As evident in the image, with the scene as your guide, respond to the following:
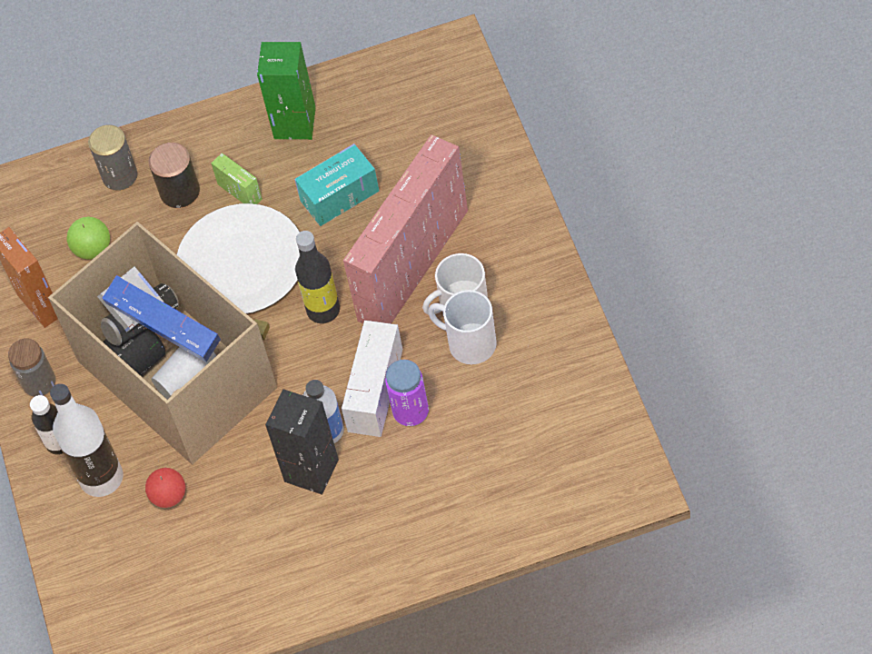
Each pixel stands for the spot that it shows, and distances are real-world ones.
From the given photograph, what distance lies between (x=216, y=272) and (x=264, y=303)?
12.3 cm

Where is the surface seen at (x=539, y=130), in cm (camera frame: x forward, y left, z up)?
(486.7, -22.5, 42.8)

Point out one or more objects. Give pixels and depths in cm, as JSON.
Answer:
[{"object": "box", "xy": [407, 232], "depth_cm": 377.2}]

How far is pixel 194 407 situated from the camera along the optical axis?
3.668 meters

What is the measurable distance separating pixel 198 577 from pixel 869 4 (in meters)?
2.180

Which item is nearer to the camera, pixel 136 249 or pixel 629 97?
pixel 136 249

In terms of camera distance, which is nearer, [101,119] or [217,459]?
[217,459]

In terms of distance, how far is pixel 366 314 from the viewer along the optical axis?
3851 mm

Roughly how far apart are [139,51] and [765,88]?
1.411m

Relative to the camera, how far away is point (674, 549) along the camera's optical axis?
170.86 inches

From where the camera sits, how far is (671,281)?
464.5cm

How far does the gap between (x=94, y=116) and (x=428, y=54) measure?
43.79 inches

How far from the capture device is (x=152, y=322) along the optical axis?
144.93 inches

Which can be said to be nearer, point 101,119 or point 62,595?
point 62,595

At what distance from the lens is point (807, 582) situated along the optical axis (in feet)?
14.045

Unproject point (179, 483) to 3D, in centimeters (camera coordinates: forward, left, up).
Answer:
(371.0, 42.6, -26.0)

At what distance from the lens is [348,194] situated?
156.60 inches

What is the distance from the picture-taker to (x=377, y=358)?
3755 mm
